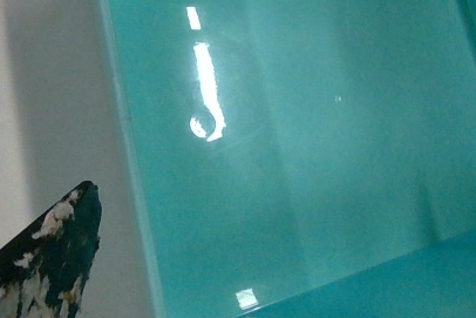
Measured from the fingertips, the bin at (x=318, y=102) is two hundred fifteen millimetres away.
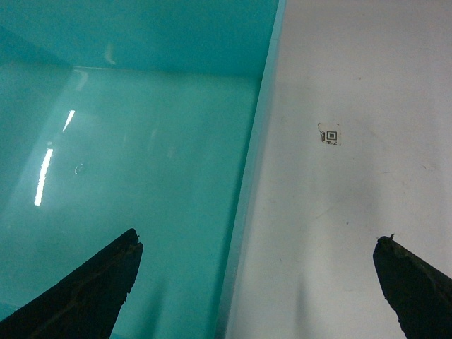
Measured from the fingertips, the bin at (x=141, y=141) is one hundred seventy-three millimetres away.
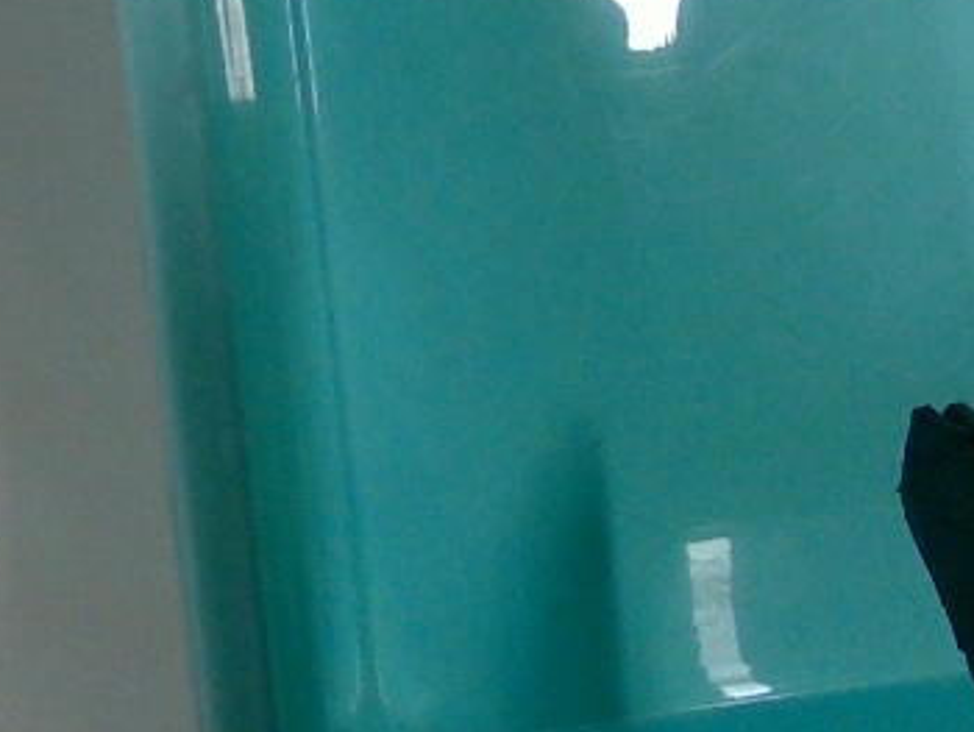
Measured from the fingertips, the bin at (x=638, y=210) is sixty-nine millimetres away.
